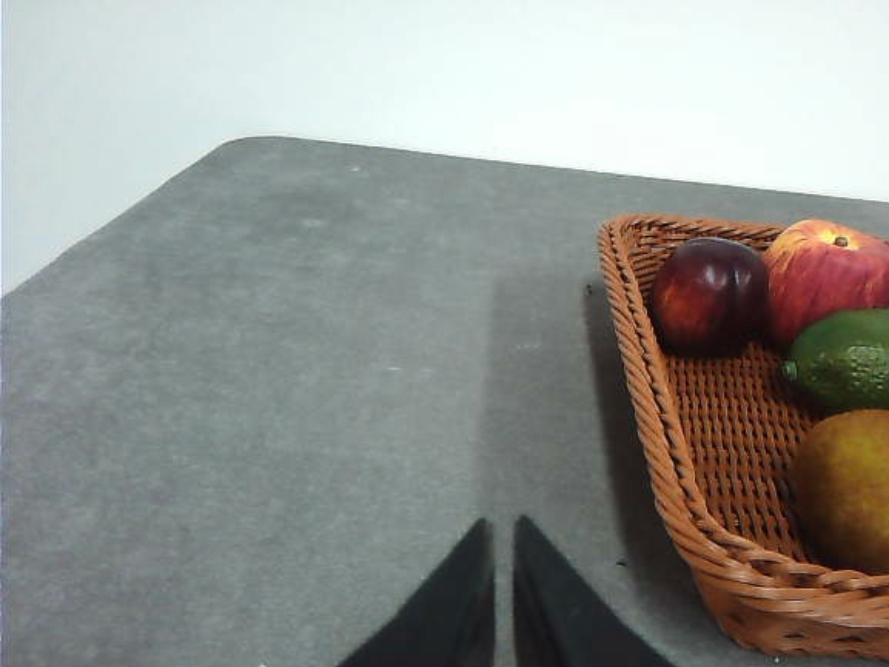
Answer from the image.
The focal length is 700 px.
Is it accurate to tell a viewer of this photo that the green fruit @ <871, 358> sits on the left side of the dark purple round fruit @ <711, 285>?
No
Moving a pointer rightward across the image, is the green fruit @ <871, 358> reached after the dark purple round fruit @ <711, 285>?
Yes
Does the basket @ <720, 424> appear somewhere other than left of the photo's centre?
Yes
